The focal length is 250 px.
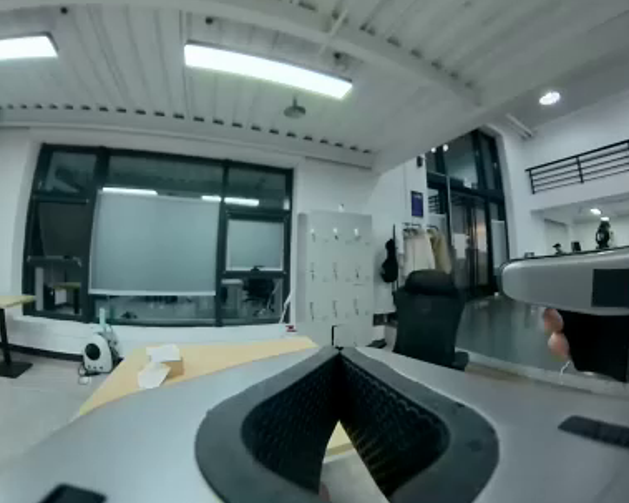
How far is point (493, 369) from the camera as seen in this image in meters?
2.454

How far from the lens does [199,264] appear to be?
3.034 m

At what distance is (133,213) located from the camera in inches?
108.29

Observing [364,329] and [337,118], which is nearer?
[337,118]

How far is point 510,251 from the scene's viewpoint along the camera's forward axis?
5324 millimetres

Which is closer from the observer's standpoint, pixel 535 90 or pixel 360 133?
pixel 535 90

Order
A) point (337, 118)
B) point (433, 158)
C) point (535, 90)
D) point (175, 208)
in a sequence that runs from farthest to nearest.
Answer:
point (433, 158), point (175, 208), point (337, 118), point (535, 90)

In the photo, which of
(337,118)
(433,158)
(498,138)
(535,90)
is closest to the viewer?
(535,90)

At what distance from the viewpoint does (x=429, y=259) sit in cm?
344.9

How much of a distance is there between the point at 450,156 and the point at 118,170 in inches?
234.09

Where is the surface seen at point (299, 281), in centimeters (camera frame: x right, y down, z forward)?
(-17.7, 35.3, 294.8)

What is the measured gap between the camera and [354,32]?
1.314m

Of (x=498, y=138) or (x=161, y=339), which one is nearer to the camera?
(x=161, y=339)

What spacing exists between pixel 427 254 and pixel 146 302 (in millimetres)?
3835

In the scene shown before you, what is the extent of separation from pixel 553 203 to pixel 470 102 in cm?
587.8

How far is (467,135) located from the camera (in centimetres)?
507.4

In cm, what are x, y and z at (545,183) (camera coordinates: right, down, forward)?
(626.2, -173.9, 504.1)

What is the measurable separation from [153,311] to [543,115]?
9.091 meters

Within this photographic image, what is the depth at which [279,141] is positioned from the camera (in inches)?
119.08

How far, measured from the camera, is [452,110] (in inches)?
83.87

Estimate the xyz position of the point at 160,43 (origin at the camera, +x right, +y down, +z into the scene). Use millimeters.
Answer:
(-1261, -1586, 1430)

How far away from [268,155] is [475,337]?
12.204 feet

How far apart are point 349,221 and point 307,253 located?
64.7 cm
